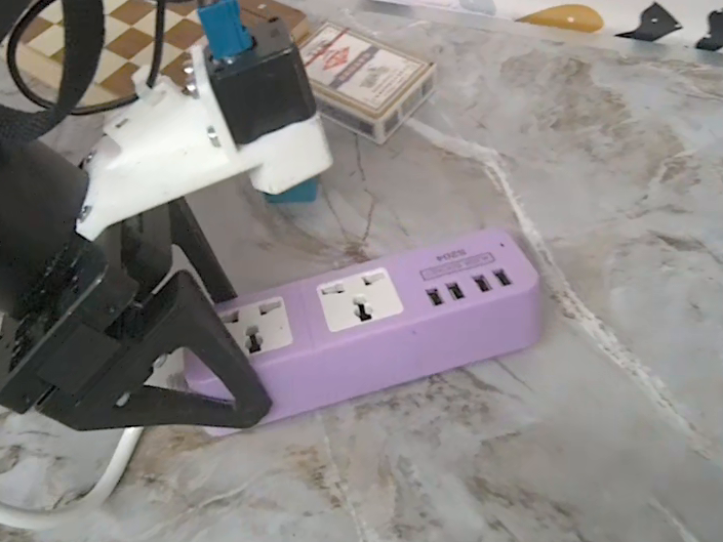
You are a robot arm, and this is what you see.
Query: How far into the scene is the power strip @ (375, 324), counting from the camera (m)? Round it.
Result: It's roughly 0.29m from the lens.
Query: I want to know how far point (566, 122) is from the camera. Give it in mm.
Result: 414mm, roughly.
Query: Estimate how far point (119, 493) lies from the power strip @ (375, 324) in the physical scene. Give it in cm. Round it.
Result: About 13cm.
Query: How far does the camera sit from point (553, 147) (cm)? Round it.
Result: About 40cm.
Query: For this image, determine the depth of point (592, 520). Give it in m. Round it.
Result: Close to 0.28m.
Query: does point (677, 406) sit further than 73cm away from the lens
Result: no
